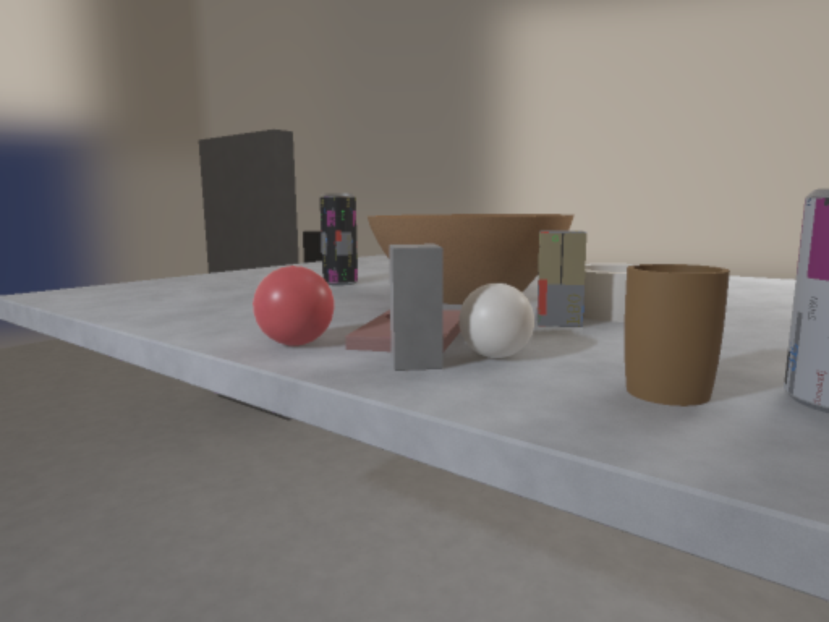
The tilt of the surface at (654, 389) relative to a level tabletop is 83°.
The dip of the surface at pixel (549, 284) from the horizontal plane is 90°.
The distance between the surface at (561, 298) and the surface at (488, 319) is 15.8 cm.
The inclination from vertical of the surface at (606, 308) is 0°.
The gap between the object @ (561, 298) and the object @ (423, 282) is 15.0 cm.
